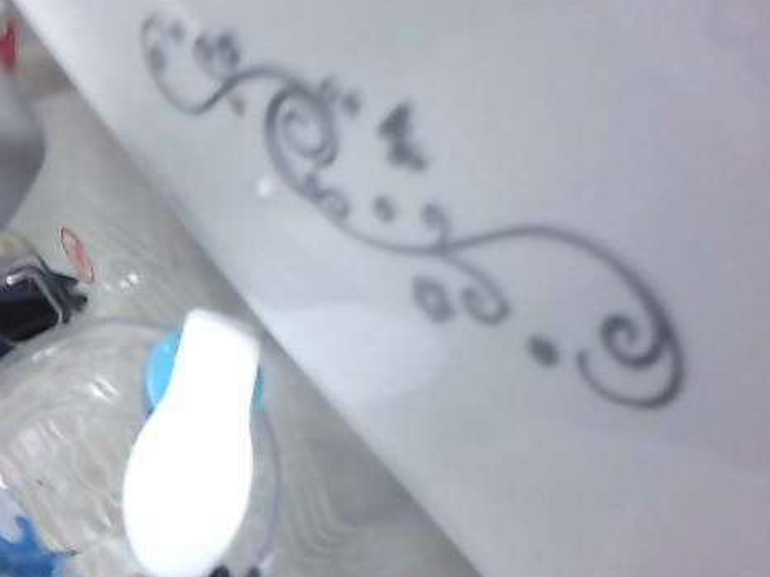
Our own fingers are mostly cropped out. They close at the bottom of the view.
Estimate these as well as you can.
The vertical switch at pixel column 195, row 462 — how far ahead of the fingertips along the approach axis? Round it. It's 3 cm.
